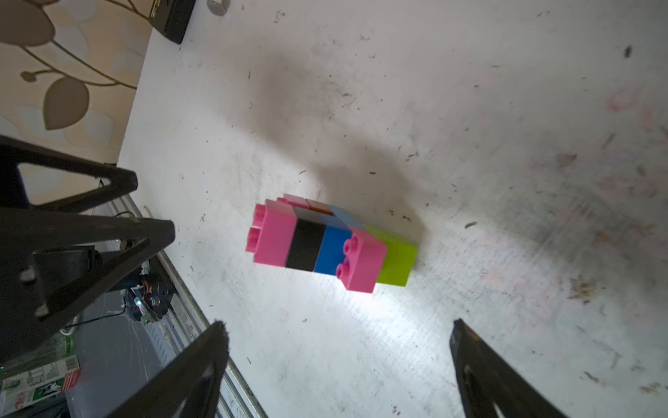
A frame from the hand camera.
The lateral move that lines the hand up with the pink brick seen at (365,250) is 0.015 metres to the right.
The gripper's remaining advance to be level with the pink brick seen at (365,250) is 0.056 metres.
